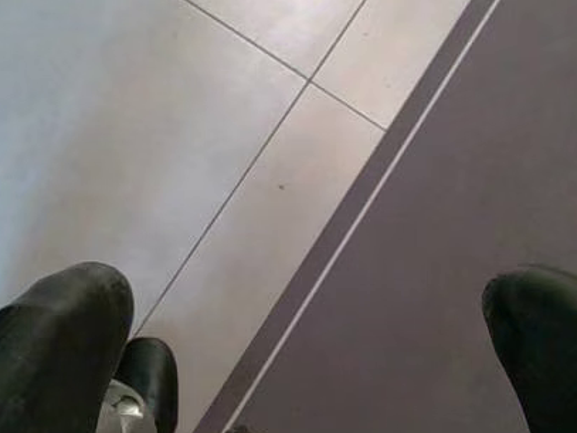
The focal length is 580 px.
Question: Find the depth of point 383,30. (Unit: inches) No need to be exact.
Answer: It's 28 in away.

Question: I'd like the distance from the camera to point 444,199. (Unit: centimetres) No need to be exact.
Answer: Around 69 cm.

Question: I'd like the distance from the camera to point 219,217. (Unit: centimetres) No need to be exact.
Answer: 65 cm, roughly.

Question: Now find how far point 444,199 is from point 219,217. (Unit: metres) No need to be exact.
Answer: The distance is about 0.27 m.

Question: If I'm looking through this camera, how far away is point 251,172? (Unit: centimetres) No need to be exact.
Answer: The camera is 66 cm from point 251,172.

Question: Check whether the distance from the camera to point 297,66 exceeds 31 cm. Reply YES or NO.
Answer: YES

